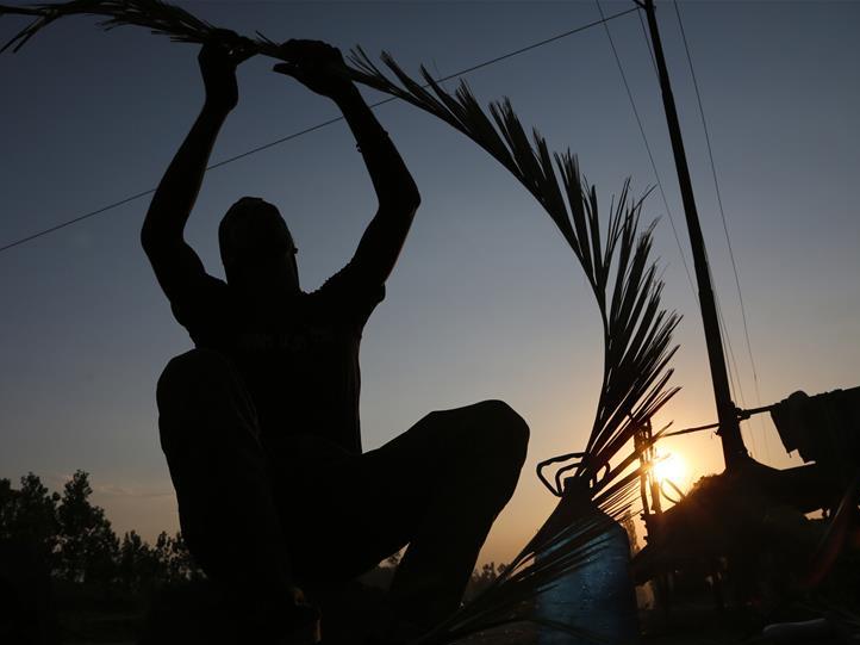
In the real scene, the man's shirt located at (292, 354) and the spot at pixel (608, 425) are separated by 0.81 metres, point to point.
Comparing the spot at pixel (463, 461) and the man's shirt located at (292, 354), the more distant object is the man's shirt located at (292, 354).
The camera sees the spot at pixel (608, 425) at a depth of 1.72 metres.
